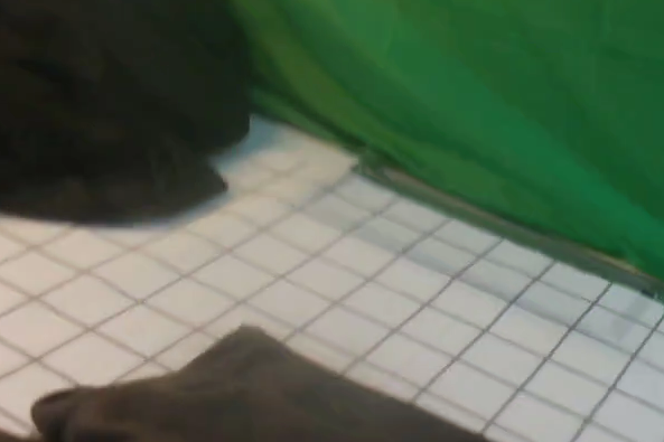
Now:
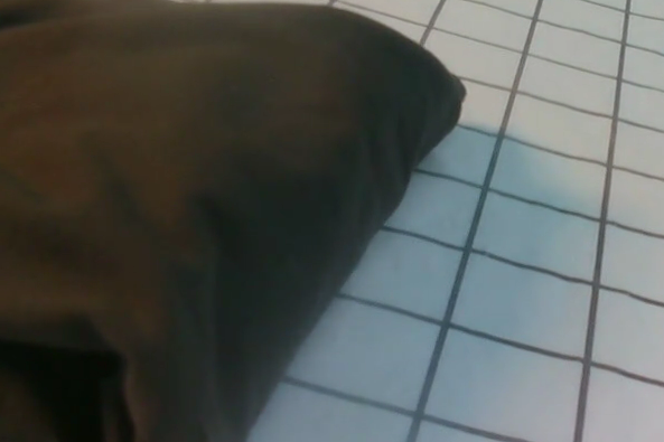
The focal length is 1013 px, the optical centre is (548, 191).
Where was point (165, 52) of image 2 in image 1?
out of view
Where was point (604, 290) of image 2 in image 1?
out of view
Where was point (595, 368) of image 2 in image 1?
out of view
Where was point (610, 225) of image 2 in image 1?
out of view
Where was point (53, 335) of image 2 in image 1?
out of view
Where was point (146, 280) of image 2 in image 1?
out of view
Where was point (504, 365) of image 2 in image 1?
out of view
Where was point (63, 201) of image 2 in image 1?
out of view
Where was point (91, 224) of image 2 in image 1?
out of view
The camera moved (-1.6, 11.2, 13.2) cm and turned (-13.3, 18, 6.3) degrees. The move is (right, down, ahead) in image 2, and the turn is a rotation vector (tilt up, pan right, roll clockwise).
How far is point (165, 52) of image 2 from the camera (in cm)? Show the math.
Match in image 1: out of view, so can't triangulate
Depth ~ 31.1 cm
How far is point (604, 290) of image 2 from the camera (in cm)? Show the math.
Match in image 1: out of view, so can't triangulate
Depth ~ 37.3 cm
